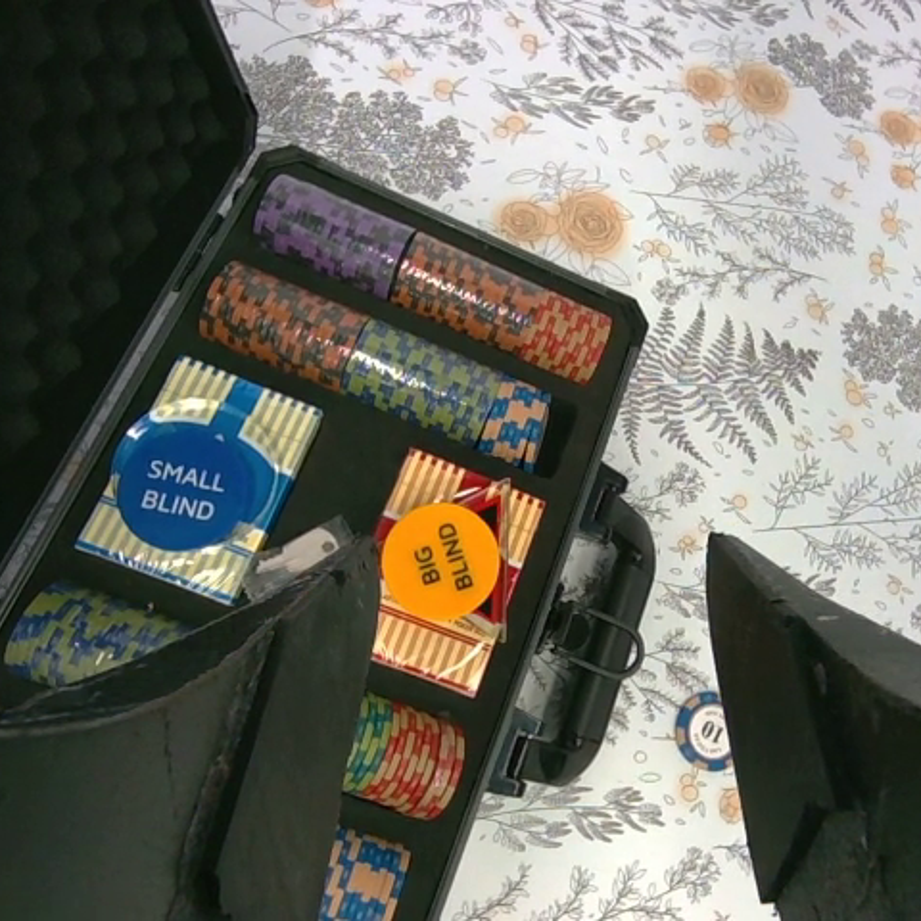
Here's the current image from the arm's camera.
In this image, is the orange BIG BLIND disc @ <448, 553> less than 5 inches from the tips of the fingers? (yes/no) -> No.
How far past the fingertips, in the pointing direction, is the blue SMALL BLIND disc @ <196, 495>? Use inches. -> About 4.0 inches, forward only.
How far away does the case handle sit from the point where this was shot? Use inches. -> The case handle sits about 14.9 inches away.
Side of the reddish deck with respect to the end effector: left or right? -> For the reddish deck, it's left.
